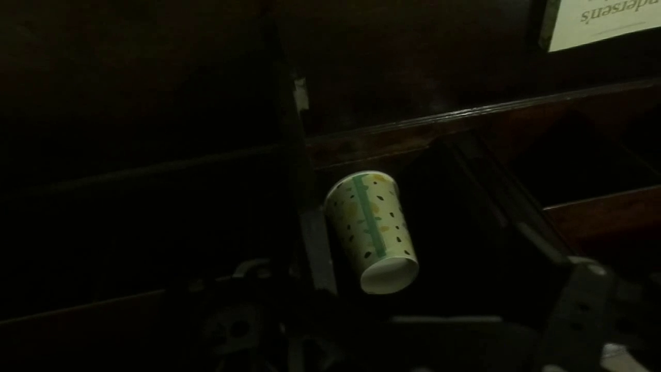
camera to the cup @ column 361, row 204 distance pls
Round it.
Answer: I'd say 38 centimeters.
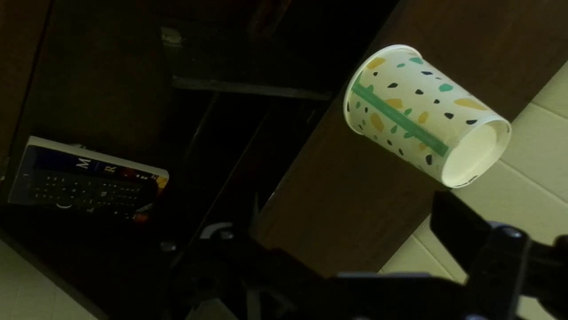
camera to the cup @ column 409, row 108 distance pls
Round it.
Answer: I'd say 24 centimeters.
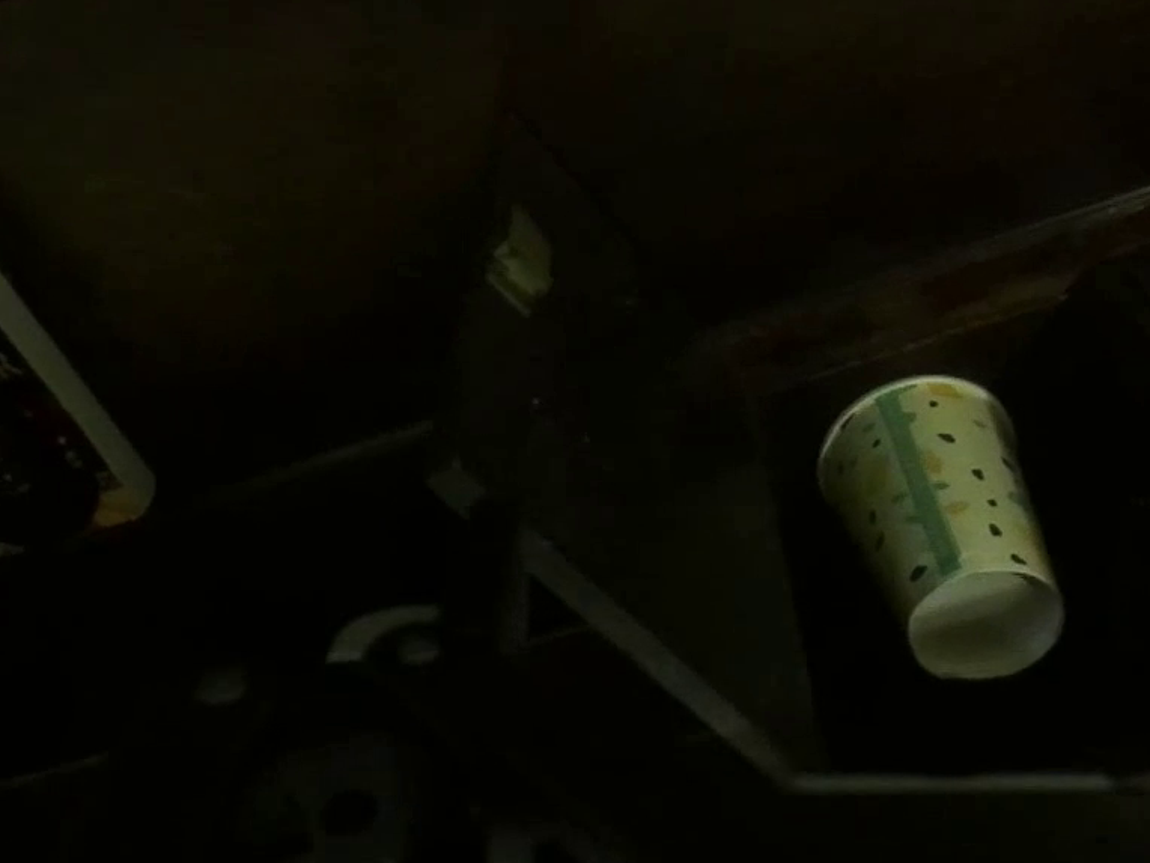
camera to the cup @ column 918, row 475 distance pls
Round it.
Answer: I'd say 43 centimeters.
